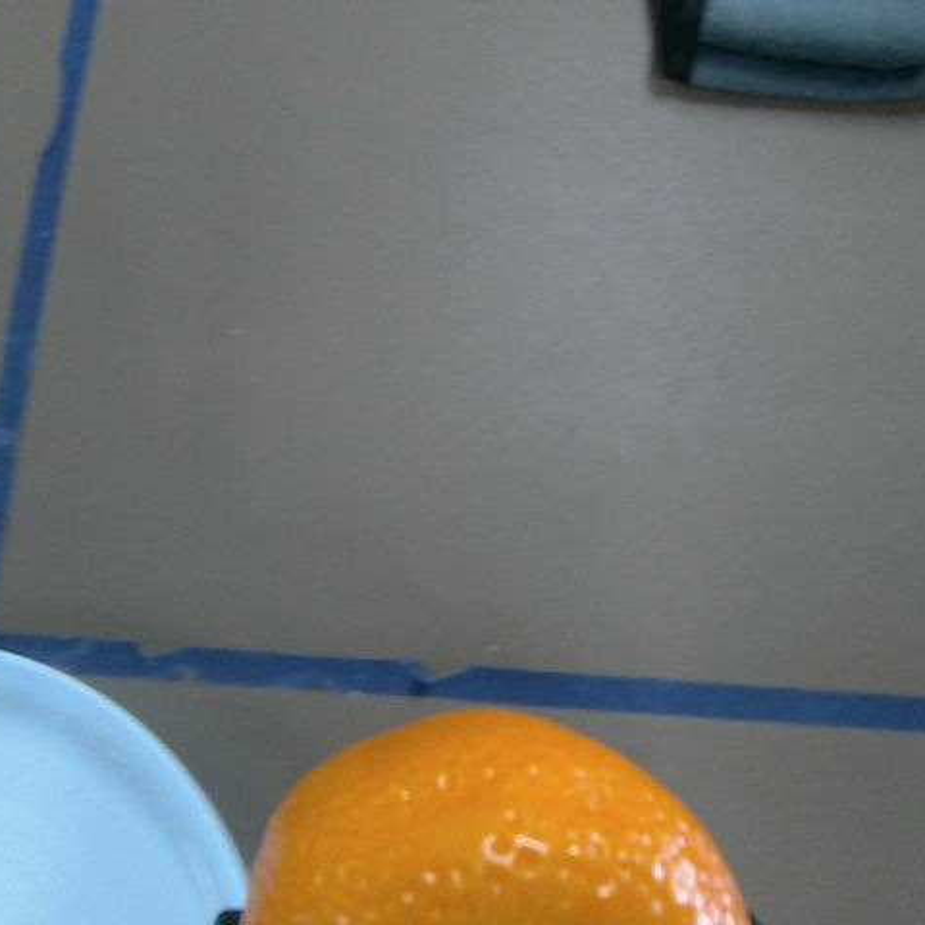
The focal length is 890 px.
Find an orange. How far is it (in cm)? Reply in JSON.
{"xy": [490, 827], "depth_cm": 14.5}
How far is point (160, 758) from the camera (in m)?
0.22
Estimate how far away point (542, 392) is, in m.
0.27
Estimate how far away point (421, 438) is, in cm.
26.7
